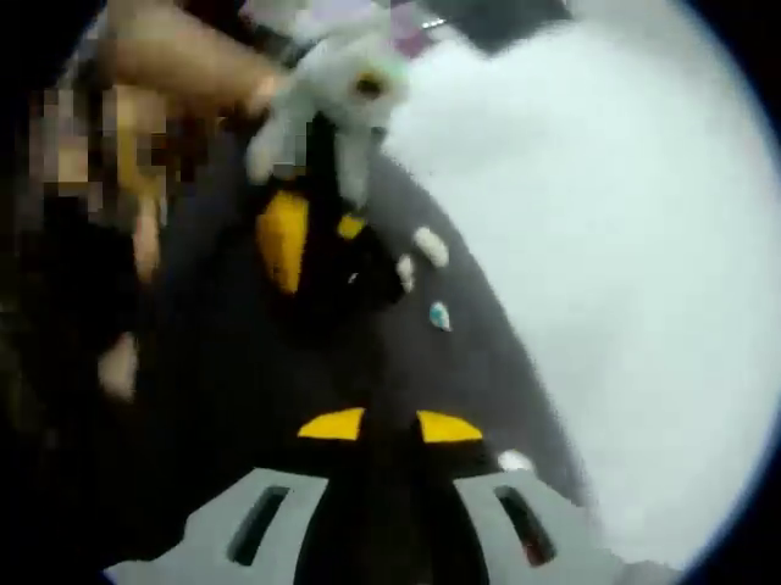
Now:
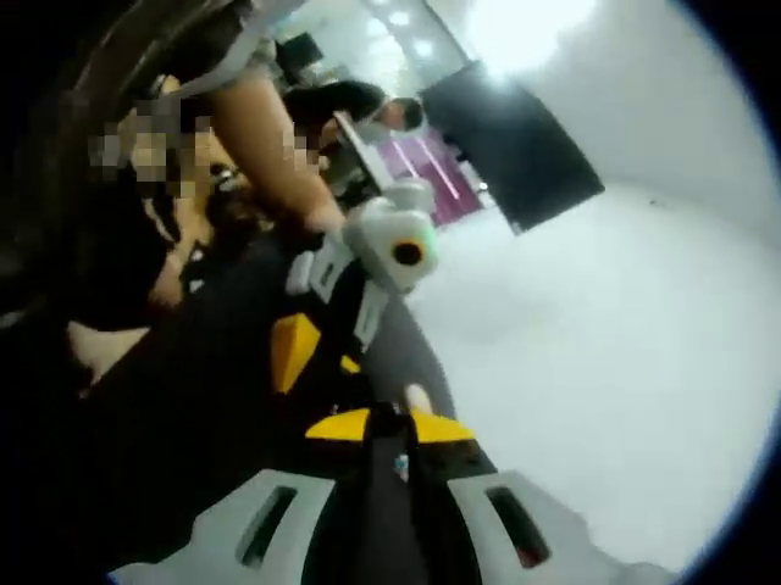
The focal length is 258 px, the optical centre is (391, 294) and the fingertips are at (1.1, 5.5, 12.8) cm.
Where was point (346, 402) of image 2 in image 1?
[364, 273]
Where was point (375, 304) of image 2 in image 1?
[351, 156]
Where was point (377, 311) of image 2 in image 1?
[357, 163]
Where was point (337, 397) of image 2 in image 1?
[353, 267]
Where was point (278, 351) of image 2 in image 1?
[270, 248]
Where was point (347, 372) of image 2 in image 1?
[349, 237]
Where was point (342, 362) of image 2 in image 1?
[341, 228]
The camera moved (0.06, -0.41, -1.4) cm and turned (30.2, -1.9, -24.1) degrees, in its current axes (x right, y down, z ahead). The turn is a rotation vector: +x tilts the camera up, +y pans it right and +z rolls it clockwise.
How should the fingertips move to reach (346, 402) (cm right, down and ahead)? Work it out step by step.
Same point in image 1: (364, 273)
Lens distortion: too large to triangulate
Depth ≈ 14.6 cm
Right of the camera ≈ -2.7 cm
Down from the camera ≈ 6.6 cm
From the fingertips = (right, down, depth) - fingertips = (-2.7, 6.6, 14.6) - (1.1, 5.5, 12.8) = (-3.8, 1.1, 1.8) cm
Between the fingers? no
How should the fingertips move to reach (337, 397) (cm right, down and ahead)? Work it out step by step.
Same point in image 1: (353, 267)
Lens distortion: too large to triangulate
Depth ≈ 14.7 cm
Right of the camera ≈ -3.3 cm
Down from the camera ≈ 6.4 cm
From the fingertips = (right, down, depth) - fingertips = (-3.3, 6.4, 14.7) - (1.1, 5.5, 12.8) = (-4.4, 0.9, 1.9) cm
Between the fingers? no
